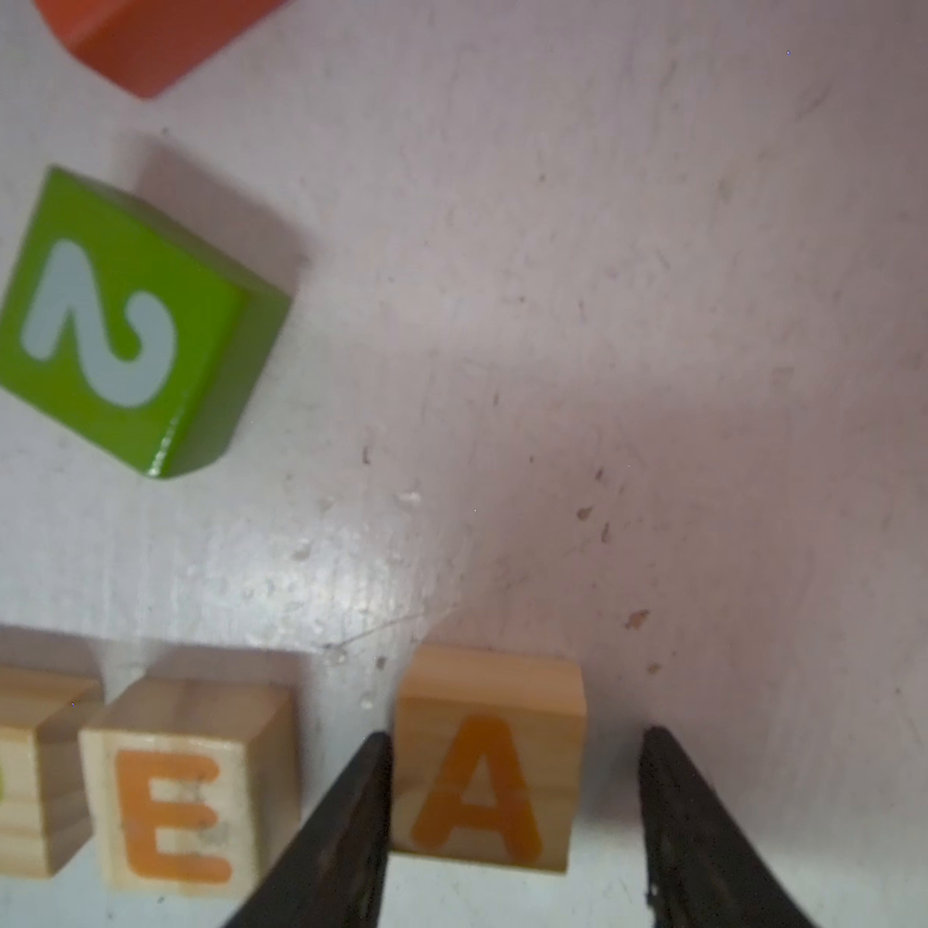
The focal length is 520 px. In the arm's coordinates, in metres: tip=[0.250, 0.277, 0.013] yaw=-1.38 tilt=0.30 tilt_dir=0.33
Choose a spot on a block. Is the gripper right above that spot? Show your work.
Block: pixel (487, 791)
Spot straight below the gripper: (530, 760)
Offset right in the image: about -0.006 m
Offset up in the image: about 0.004 m
Image right, in the arm's axes = (cos(yaw), sin(yaw)) = (cos(-1.38), sin(-1.38)) = (0.190, -0.982)
Image up, in the arm's axes = (-sin(yaw), cos(yaw)) = (0.982, 0.190)
Move = offset right * image right + offset up * image up = -0.006 * (0.190, -0.982) + 0.004 * (0.982, 0.190) = (0.003, 0.007) m
Target = tip + move = (0.250, 0.277) + (0.003, 0.007) = (0.253, 0.284) m
Distance to move = sqrt(0.003^2 + 0.007^2) = 0.008 m
Lined up (within 0.02 m)? 0.008 < 0.02, so yes
